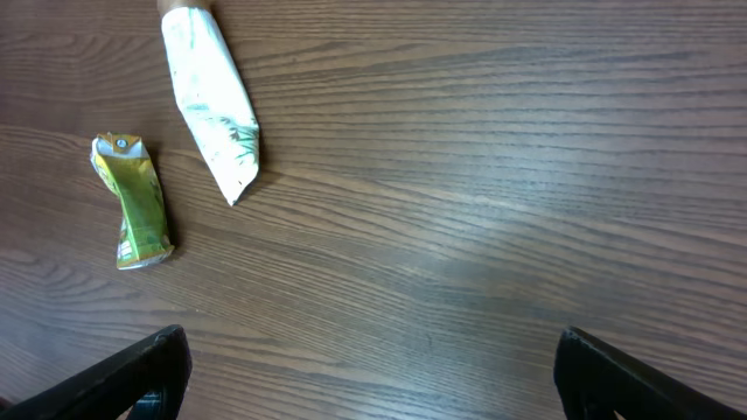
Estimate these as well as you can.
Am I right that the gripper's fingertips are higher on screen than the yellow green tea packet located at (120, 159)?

No.

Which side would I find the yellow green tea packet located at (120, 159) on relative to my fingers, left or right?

It's left for the yellow green tea packet located at (120, 159).

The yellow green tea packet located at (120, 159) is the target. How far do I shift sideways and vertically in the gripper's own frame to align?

To line the gripper up with the yellow green tea packet located at (120, 159) in its own frame, it should move 0.252 m left and 0.040 m down.

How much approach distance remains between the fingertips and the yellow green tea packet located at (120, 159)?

Around 0.289 m forward.

